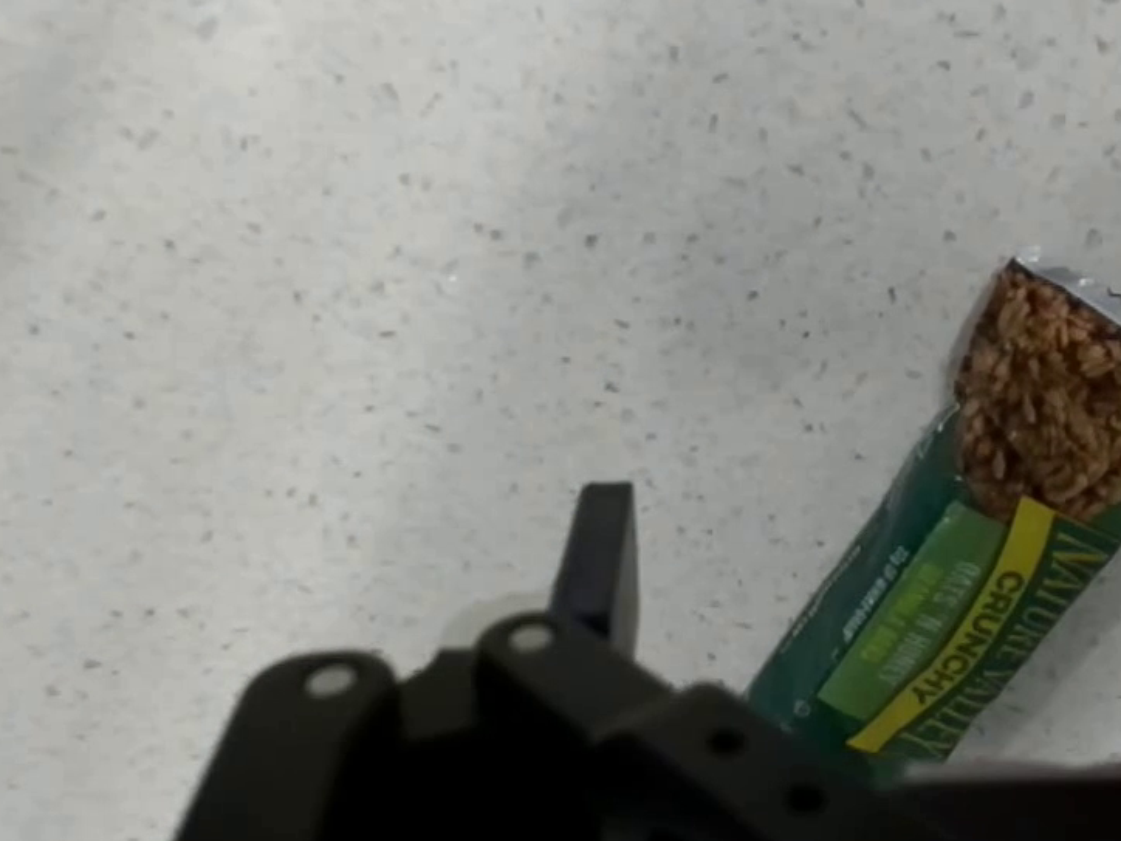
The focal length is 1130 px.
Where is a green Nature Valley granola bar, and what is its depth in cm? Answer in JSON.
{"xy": [1018, 501], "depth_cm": 21.2}
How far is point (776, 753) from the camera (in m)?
0.088
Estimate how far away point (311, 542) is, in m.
0.234
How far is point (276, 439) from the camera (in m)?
0.223
